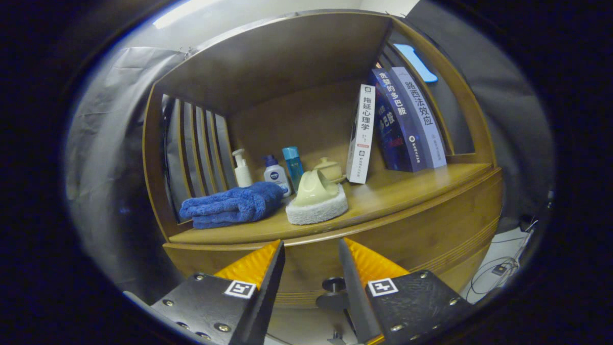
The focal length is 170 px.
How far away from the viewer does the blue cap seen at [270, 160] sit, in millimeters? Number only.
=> 461
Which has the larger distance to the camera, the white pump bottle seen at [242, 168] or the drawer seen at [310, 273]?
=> white pump bottle
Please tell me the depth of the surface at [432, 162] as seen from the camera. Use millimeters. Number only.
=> 242
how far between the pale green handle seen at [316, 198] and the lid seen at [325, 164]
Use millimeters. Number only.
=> 235
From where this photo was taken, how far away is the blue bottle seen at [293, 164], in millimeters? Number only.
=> 428
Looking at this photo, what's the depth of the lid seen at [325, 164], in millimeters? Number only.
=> 401
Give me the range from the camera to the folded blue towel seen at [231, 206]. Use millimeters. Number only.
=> 227
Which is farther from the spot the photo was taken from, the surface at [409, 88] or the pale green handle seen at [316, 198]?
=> surface at [409, 88]
